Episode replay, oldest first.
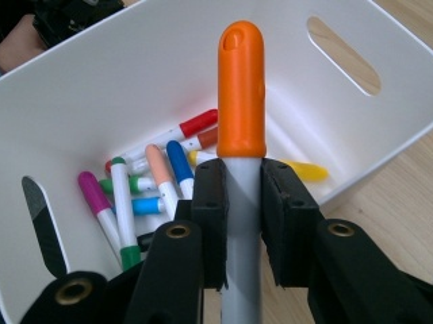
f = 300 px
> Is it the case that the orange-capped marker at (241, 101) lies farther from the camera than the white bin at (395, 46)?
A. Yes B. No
B.
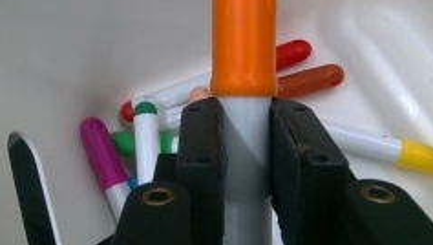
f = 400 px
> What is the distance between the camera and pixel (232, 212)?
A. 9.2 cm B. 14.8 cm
A.
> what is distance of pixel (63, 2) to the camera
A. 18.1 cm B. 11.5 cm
A.
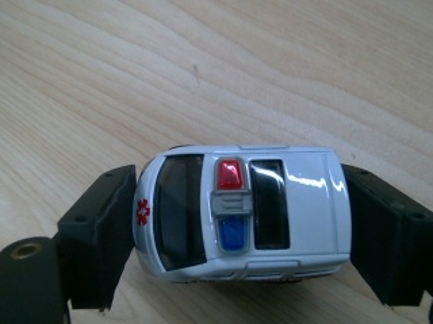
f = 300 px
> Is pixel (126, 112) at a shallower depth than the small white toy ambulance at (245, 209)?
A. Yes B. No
B.
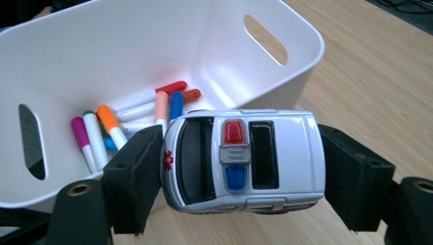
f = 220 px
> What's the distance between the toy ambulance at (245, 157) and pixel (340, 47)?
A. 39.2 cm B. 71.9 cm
A.
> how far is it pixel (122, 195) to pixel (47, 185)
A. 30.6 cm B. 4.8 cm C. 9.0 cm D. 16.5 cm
D.
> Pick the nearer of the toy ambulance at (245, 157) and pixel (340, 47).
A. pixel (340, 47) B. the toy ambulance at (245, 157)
B.
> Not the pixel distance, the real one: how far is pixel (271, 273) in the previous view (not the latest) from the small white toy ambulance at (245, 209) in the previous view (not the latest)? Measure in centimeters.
1.7 cm
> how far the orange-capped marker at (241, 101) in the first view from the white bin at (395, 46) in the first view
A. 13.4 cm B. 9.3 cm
A.
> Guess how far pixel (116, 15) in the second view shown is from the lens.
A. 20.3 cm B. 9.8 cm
A.
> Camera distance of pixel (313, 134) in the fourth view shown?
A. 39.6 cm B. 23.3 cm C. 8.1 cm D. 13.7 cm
C.
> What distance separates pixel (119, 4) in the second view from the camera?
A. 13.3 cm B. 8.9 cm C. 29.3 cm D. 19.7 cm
D.
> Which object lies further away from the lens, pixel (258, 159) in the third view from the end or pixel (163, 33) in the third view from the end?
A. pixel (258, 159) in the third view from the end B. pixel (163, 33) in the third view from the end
B.
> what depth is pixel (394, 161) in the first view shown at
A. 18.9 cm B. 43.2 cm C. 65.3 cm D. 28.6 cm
D.
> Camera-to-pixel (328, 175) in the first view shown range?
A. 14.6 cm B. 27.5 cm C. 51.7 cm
B.
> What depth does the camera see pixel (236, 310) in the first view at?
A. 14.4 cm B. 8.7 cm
B.
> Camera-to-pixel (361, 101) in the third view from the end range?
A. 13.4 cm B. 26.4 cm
B.
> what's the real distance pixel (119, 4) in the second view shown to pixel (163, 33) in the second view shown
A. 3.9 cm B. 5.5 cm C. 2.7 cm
A.
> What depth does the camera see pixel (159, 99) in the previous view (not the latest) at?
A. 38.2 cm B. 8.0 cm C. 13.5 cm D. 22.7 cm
C.
